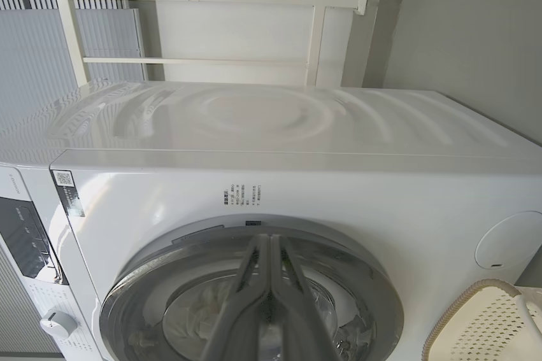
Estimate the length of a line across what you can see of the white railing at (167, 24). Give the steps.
True size: about 75.8 cm
Endpoints: (62, 24), (323, 24)
Apparent size = 323 - 62 = 261 px
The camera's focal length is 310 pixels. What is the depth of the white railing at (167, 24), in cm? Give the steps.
Distance from the camera = focal length * true size / apparent size = 310 * 75.8 / 261 = 90.0 cm
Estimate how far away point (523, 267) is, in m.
0.448
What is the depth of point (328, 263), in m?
0.380
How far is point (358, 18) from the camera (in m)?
1.001
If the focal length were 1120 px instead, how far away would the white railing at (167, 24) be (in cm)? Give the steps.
Distance from the camera = focal length * true size / apparent size = 1120 * 75.8 / 261 = 325.3 cm
